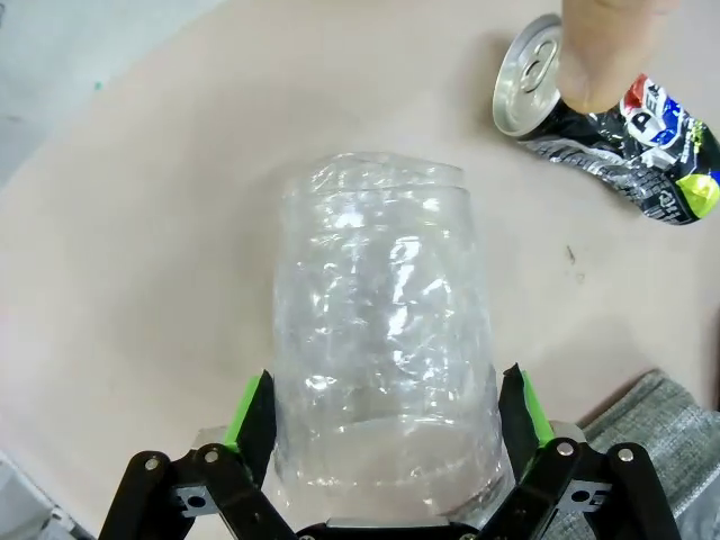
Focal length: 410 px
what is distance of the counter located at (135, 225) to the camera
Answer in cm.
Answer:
14.0 cm.
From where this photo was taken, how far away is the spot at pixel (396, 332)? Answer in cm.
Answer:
13.9 cm.
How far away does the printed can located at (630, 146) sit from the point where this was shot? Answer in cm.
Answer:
12.5 cm.
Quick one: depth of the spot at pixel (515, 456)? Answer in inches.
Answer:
4.3 in.
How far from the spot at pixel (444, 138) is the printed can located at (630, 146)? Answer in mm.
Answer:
74 mm.
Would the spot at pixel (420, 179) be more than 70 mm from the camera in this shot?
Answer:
Yes.
